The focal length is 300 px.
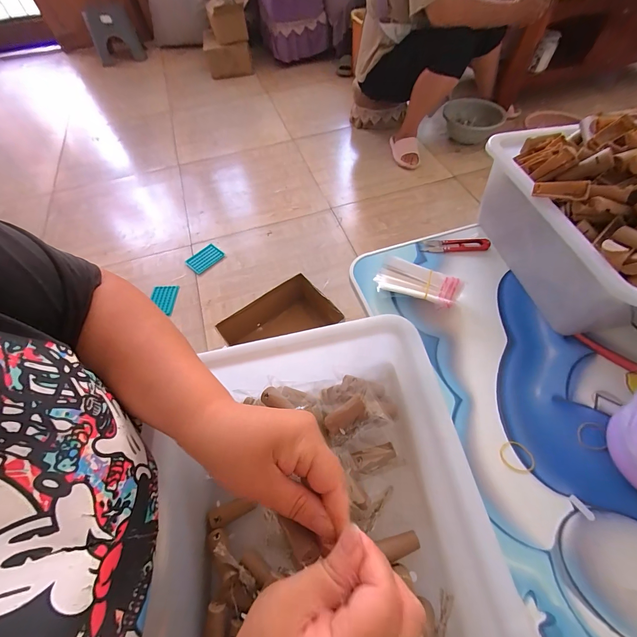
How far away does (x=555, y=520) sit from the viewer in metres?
0.280

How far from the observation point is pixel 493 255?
456 millimetres

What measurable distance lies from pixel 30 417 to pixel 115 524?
9.0 centimetres

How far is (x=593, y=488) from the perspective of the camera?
0.294m

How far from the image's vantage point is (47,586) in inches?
6.31

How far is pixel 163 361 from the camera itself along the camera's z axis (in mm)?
250

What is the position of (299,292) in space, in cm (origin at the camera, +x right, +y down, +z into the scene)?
(-6.0, -8.2, 93.8)

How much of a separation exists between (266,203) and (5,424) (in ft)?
4.486

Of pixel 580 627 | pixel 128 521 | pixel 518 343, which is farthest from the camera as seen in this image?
pixel 518 343

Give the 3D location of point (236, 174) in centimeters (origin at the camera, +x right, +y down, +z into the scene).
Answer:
(-39.9, -70.3, 147.2)

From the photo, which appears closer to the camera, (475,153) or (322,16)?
(475,153)

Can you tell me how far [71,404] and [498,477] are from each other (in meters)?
0.374

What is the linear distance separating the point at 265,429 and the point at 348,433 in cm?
14.4

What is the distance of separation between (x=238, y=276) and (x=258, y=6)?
2109 millimetres

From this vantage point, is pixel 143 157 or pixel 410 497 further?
pixel 143 157

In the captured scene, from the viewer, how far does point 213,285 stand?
1.130m

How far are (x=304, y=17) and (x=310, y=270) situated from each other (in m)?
2.086

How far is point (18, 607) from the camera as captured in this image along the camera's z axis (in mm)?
150

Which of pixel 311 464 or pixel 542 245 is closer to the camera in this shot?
pixel 311 464

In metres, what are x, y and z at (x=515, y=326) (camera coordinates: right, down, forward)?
(0.257, 0.010, 0.396)

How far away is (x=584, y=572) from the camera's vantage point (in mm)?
264

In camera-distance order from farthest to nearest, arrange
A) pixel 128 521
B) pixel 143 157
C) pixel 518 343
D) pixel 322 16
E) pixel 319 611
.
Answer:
pixel 322 16
pixel 143 157
pixel 518 343
pixel 128 521
pixel 319 611

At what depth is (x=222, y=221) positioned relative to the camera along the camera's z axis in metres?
1.379
